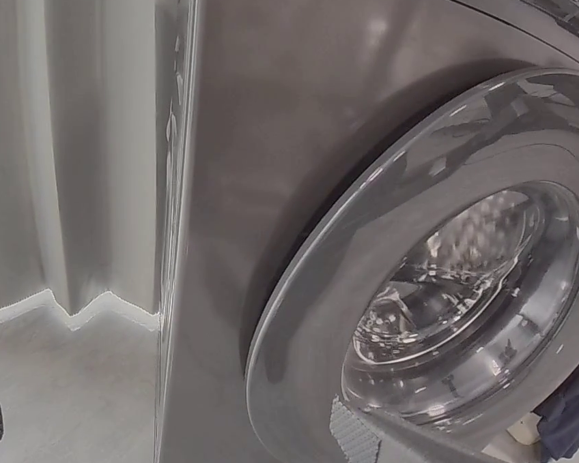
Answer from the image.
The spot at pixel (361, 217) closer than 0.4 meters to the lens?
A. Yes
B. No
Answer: A.
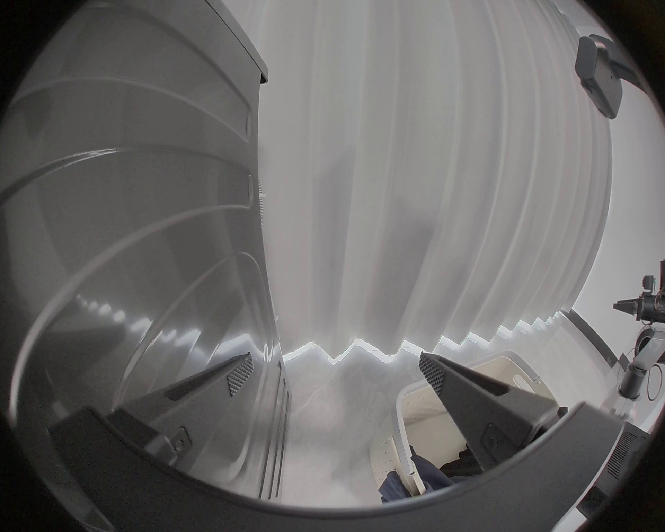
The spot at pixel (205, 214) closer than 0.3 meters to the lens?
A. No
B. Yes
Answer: B.
